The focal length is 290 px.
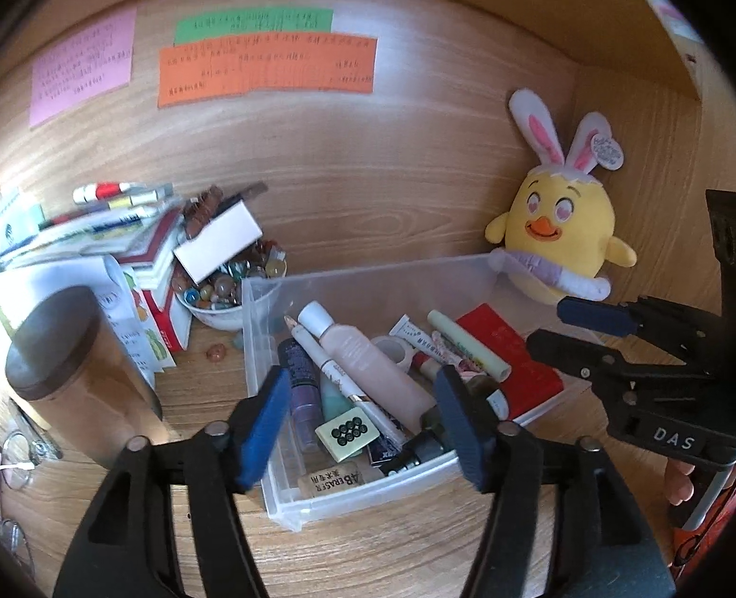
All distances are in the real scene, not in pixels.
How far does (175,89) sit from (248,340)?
238mm

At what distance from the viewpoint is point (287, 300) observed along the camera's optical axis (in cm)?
22.1

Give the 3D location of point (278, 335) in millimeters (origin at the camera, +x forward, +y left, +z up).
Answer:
(236, 75, -31)

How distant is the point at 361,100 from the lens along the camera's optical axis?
24.0cm

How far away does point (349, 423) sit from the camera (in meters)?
0.17

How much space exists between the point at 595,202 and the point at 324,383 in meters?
0.34

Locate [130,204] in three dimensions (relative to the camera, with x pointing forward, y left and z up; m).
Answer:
(0.165, 0.187, 0.074)

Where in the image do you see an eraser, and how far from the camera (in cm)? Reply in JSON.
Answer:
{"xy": [330, 481], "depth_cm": 14.5}

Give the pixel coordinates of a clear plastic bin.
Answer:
[364, 501]

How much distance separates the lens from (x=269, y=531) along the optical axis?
132mm

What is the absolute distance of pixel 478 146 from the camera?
30.9cm

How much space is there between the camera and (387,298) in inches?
10.05

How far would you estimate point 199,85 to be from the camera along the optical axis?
0.18 meters

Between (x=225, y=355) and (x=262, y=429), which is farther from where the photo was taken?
(x=225, y=355)

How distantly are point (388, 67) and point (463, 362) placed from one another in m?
0.29

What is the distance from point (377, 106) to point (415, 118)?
0.04 meters

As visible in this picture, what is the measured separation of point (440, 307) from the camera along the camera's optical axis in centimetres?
28.9

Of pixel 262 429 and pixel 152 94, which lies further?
pixel 152 94

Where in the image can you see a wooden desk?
(364, 560)

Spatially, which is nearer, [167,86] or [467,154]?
[167,86]
